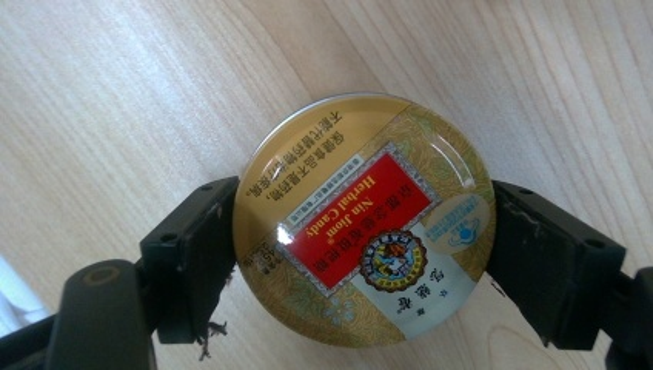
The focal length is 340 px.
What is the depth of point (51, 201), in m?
0.111
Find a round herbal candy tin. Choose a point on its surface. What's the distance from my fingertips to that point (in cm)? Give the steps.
Where the fingertips would meet: at (352, 204), depth ≈ 11.2 cm
Round herbal candy tin: at (364, 211), depth ≈ 7.9 cm
Ahead = object depth - fingertip depth = 7.9 - 11.2 = -3.3 cm
Right of the fingertips ≈ 0.0 cm
Down from the fingertips ≈ 0.0 cm
Total distance = √(ahead² + right² + down²) = √((-3.3)² + 0.0² + 0.0²) = 3.3 cm
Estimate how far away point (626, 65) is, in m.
0.110
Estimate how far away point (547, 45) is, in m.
0.108
